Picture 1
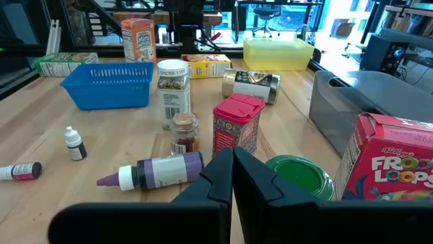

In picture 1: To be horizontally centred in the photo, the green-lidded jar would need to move left.
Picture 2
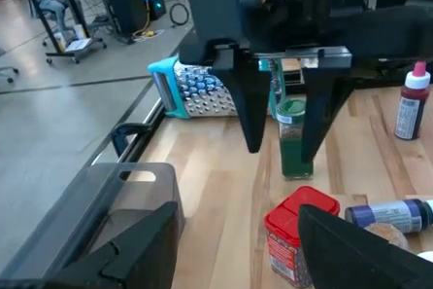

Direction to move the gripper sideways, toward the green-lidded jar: right.
